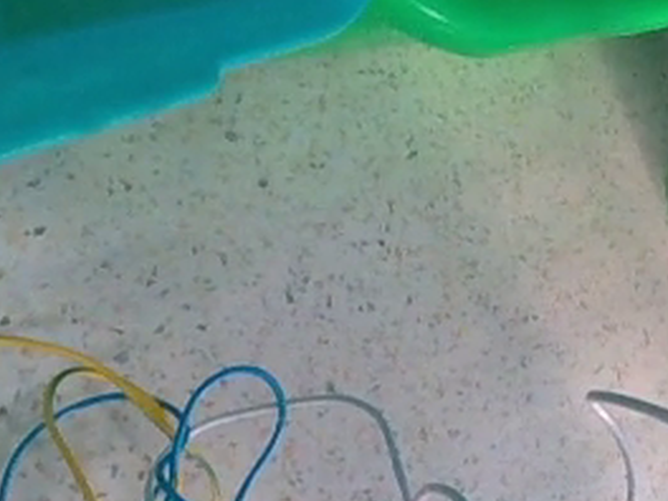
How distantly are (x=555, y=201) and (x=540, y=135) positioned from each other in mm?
30

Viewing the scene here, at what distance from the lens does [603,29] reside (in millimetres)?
292

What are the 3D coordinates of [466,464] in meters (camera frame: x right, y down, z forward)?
(0.047, 0.075, 0.339)

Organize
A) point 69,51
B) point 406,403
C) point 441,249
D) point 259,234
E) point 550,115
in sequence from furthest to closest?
point 550,115 > point 441,249 > point 406,403 > point 259,234 > point 69,51

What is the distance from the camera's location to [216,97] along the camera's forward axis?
12.26 inches

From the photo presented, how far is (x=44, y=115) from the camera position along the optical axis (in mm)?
148

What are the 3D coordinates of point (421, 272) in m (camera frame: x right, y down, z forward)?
(0.032, 0.008, 0.350)

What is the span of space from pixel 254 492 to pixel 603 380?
0.612 feet

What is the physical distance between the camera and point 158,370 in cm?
27.1

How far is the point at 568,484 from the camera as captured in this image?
37.1 cm

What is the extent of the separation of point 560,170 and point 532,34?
0.574 ft

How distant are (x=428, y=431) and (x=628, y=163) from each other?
0.662 feet

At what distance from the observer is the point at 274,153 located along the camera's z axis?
32.1 cm

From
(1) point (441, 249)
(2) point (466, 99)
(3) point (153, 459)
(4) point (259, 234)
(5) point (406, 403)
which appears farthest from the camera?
(2) point (466, 99)

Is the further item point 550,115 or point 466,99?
point 550,115

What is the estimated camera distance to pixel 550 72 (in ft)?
1.446

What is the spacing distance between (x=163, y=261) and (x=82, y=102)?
13.3cm

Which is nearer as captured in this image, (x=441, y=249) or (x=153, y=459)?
(x=153, y=459)

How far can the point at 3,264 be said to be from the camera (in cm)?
25.2

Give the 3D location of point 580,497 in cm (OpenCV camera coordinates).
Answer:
(9.7, 9.6, 37.5)

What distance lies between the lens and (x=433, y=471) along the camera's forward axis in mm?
328

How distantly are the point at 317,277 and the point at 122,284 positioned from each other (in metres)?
0.070

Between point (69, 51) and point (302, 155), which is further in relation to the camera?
point (302, 155)
